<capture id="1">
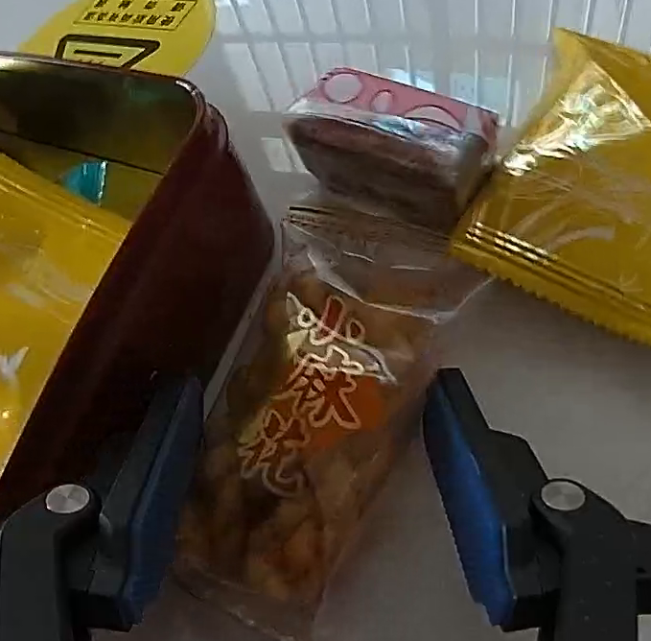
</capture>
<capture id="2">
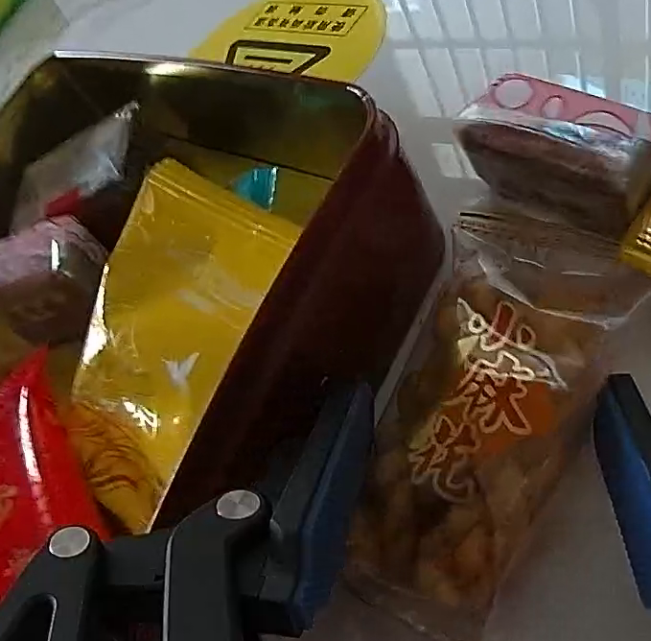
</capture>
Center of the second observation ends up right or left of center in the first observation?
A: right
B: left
B
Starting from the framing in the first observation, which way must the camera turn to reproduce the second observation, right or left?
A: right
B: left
B
